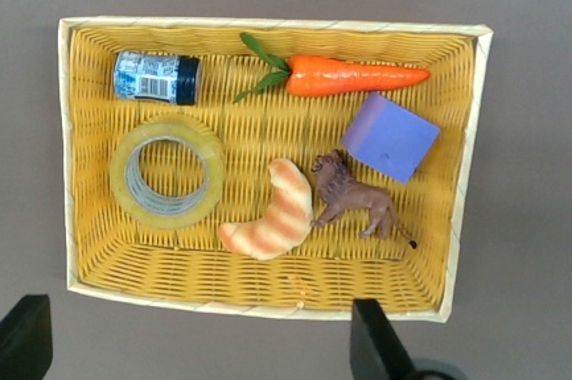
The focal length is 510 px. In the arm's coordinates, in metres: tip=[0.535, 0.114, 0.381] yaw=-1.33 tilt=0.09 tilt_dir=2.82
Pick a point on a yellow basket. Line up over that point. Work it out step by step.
Yellow basket: pixel (120, 260)
Where the gripper would land: (242, 113)
Error right in the picture ≈ -0.133 m
Error up in the picture ≈ -0.158 m
Picture right, in the arm's axes = (cos(yaw), sin(yaw)) = (cos(-1.33), sin(-1.33)) = (0.238, -0.971)
Picture up, in the arm's axes = (-sin(yaw), cos(yaw)) = (0.971, 0.238)
Move = error right × picture right + error up × picture up = -0.133 × (0.238, -0.971) + (-0.158) × (0.971, 0.238) = (-0.185, 0.092) m
Goal = tip + move = (0.535, 0.114) + (-0.185, 0.092) = (0.350, 0.206) m
Distance to move = √((-0.185)² + 0.092²) = 0.207 m
Already lined up (within 0.02 m)? 0.207 ≥ 0.02, so no
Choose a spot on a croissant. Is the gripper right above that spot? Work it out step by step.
Croissant: pixel (264, 238)
Where the gripper would land: (242, 113)
Error right in the picture ≈ 0.022 m
Error up in the picture ≈ -0.125 m
Picture right, in the arm's axes = (cos(yaw), sin(yaw)) = (cos(-1.33), sin(-1.33)) = (0.238, -0.971)
Picture up, in the arm's axes = (-sin(yaw), cos(yaw)) = (0.971, 0.238)
Move = error right × picture right + error up × picture up = 0.022 × (0.238, -0.971) + (-0.125) × (0.971, 0.238) = (-0.116, -0.051) m
Goal = tip + move = (0.535, 0.114) + (-0.116, -0.051) = (0.419, 0.063) m
Distance to move = √((-0.116)² + (-0.051)²) = 0.127 m
Lined up (within 0.02 m)? 0.127 ≥ 0.02, so no
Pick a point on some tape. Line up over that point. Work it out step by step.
Tape: pixel (149, 207)
Where the gripper would land: (242, 113)
Error right in the picture ≈ -0.094 m
Error up in the picture ≈ -0.088 m
Picture right, in the arm's axes = (cos(yaw), sin(yaw)) = (cos(-1.33), sin(-1.33)) = (0.238, -0.971)
Picture up, in the arm's axes = (-sin(yaw), cos(yaw)) = (0.971, 0.238)
Move = error right × picture right + error up × picture up = -0.094 × (0.238, -0.971) + (-0.088) × (0.971, 0.238) = (-0.108, 0.070) m
Goal = tip + move = (0.535, 0.114) + (-0.108, 0.070) = (0.427, 0.184) m
Distance to move = √((-0.108)² + 0.070²) = 0.129 m
Already lined up (within 0.02 m)? 0.129 ≥ 0.02, so no
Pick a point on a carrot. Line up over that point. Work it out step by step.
Carrot: pixel (311, 75)
Where the gripper would land: (242, 113)
Error right in the picture ≈ 0.066 m
Error up in the picture ≈ 0.042 m
Picture right, in the arm's axes = (cos(yaw), sin(yaw)) = (cos(-1.33), sin(-1.33)) = (0.238, -0.971)
Picture up, in the arm's axes = (-sin(yaw), cos(yaw)) = (0.971, 0.238)
Move = error right × picture right + error up × picture up = 0.066 × (0.238, -0.971) + 0.042 × (0.971, 0.238) = (0.056, -0.054) m
Goal = tip + move = (0.535, 0.114) + (0.056, -0.054) = (0.591, 0.060) m
Distance to move = √(0.056² + (-0.054)²) = 0.078 m
Already lined up (within 0.02 m)? 0.078 ≥ 0.02, so no
